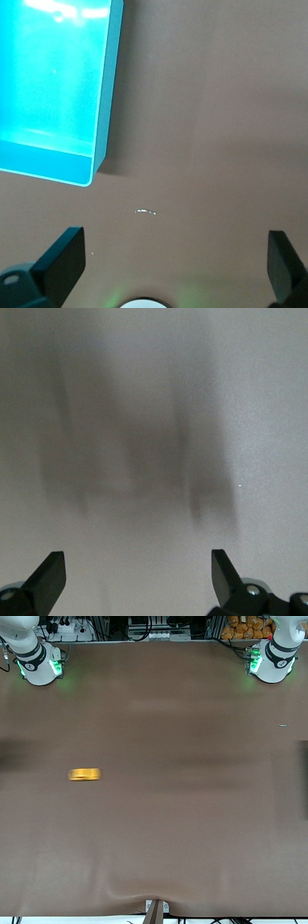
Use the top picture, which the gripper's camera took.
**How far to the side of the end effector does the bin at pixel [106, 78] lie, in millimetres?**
Close to 139 millimeters left.

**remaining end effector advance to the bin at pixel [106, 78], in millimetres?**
Around 364 millimeters forward.

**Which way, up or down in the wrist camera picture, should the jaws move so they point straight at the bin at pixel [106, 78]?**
Shift up.

